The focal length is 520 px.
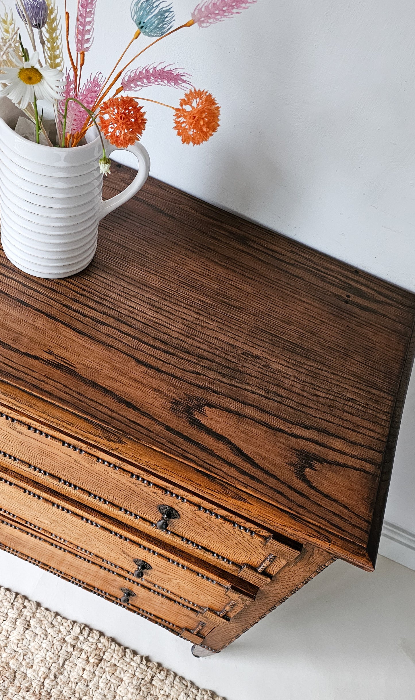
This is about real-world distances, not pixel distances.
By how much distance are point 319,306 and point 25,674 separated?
95 cm

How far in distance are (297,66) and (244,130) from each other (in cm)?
12

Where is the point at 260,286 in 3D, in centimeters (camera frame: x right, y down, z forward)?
(8, -10, 82)

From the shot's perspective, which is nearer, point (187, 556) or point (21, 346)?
point (21, 346)

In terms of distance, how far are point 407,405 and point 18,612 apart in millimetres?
946

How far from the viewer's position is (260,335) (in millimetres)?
754

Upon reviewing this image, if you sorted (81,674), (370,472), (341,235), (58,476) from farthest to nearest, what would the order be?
(81,674)
(341,235)
(58,476)
(370,472)

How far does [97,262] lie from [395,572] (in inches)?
47.0

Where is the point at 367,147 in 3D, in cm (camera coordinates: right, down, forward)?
(24, -31, 80)

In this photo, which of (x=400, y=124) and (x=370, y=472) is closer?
(x=370, y=472)

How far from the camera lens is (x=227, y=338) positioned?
0.74 metres

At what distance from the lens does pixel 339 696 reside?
3.89 ft

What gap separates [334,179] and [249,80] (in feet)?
0.66

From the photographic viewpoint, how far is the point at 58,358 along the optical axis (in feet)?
2.12

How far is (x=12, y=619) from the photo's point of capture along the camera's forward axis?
1.13m

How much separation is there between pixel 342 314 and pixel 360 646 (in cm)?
90

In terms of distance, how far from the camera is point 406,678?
1.24m

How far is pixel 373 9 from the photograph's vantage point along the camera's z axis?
0.69 m

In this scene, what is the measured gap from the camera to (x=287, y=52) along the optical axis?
0.76 meters

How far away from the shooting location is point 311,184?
2.85 feet

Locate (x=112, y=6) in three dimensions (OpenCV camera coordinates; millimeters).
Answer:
(-145, -522, 798)

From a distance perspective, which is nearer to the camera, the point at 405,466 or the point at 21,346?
the point at 21,346

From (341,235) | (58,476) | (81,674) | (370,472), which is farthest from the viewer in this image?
(81,674)
